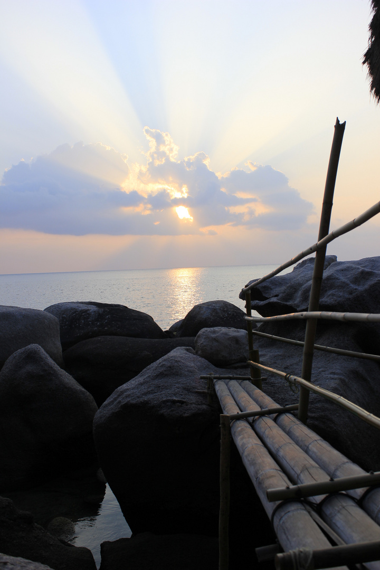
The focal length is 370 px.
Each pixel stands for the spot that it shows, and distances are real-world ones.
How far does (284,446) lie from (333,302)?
114 inches

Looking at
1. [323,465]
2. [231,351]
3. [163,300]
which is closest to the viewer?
[323,465]

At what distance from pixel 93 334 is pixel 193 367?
19.6 ft

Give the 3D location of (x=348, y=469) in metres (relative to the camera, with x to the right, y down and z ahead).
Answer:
(0.72, 0.84, 1.67)

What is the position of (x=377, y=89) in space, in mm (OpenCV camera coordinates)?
(3193, -3337, 6254)

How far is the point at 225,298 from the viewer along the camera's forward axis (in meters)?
35.3

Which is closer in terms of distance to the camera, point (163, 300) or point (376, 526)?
point (376, 526)

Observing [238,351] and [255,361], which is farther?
[238,351]

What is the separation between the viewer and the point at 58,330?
25.3 feet

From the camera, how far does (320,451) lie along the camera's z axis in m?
1.89

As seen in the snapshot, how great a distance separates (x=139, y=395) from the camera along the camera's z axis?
3299mm

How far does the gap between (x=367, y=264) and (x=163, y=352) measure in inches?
159

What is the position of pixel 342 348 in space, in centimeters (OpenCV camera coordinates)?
(174, 72, 416)

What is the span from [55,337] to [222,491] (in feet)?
20.0

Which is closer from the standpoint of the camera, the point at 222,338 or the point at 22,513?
the point at 22,513

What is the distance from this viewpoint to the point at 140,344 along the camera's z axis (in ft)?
24.9

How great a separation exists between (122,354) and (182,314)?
693 inches

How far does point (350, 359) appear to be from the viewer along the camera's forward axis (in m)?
3.87

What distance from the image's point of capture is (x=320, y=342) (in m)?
4.48

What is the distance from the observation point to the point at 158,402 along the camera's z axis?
314cm

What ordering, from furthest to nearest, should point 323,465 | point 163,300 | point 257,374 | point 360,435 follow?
point 163,300 > point 257,374 > point 360,435 > point 323,465

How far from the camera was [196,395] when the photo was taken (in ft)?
10.8

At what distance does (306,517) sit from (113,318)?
28.0 ft
